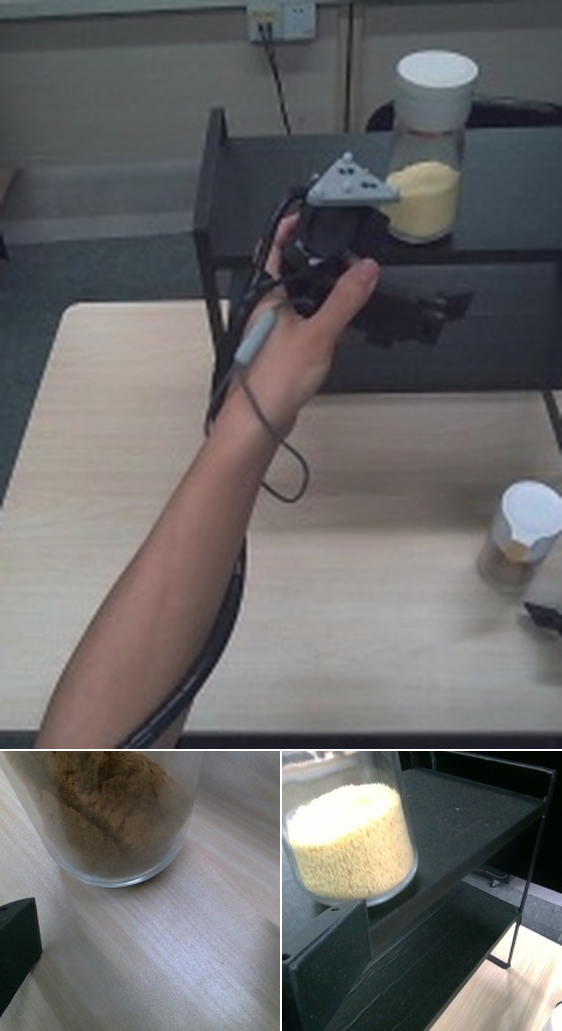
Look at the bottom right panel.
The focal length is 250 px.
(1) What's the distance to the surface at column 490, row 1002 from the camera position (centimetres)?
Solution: 39.9 centimetres
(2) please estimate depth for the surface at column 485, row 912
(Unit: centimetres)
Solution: 34.0 centimetres
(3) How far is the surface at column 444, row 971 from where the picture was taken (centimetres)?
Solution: 27.3 centimetres
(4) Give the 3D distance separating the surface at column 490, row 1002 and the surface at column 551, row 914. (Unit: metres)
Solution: 0.947 metres
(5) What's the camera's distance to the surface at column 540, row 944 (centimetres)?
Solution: 47.7 centimetres
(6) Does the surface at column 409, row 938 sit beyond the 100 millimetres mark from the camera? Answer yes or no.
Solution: yes
